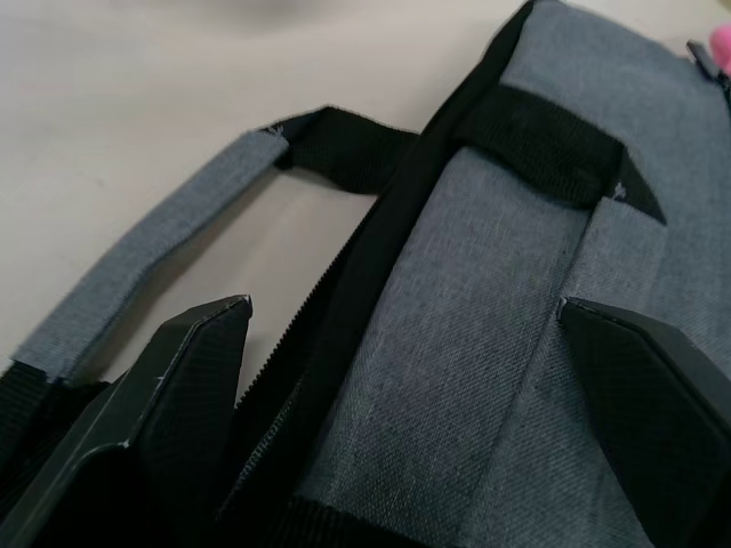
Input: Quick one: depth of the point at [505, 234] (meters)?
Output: 0.115 meters or so.
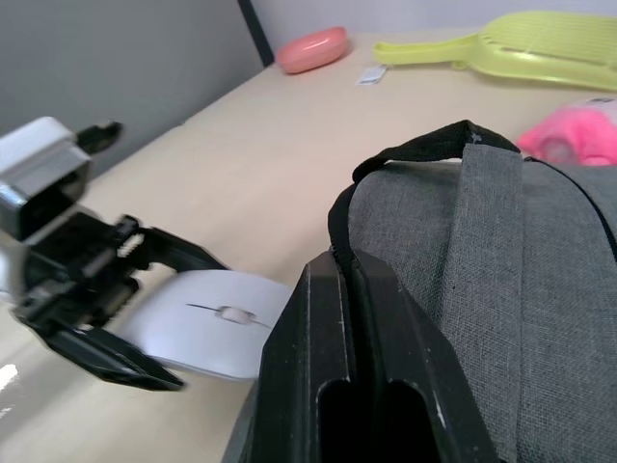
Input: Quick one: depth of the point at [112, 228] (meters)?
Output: 0.217 meters or so.
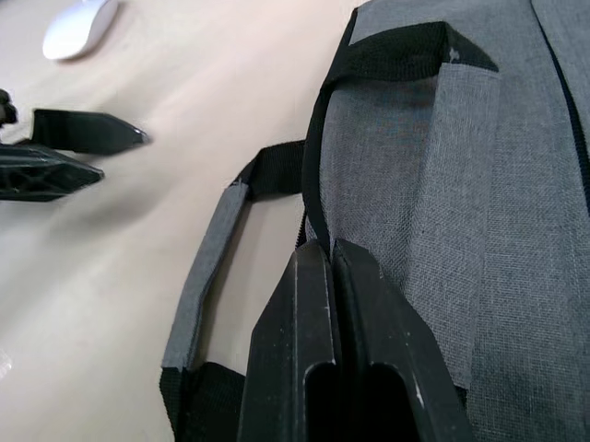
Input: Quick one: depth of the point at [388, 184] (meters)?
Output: 0.114 meters or so.
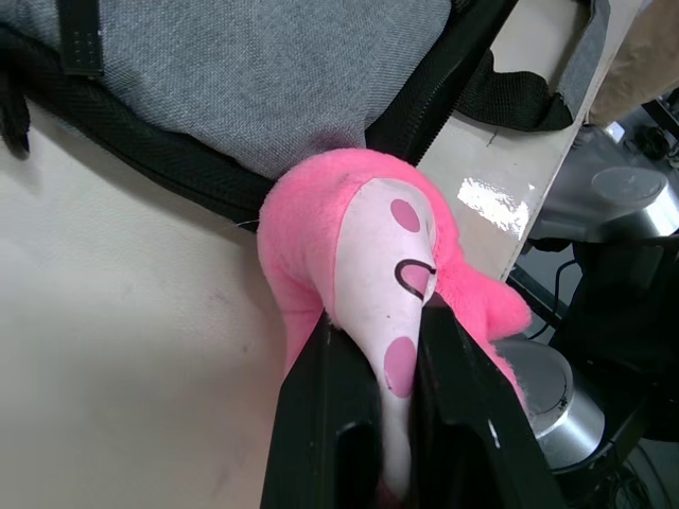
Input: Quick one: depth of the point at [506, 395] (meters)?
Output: 0.062 meters or so.
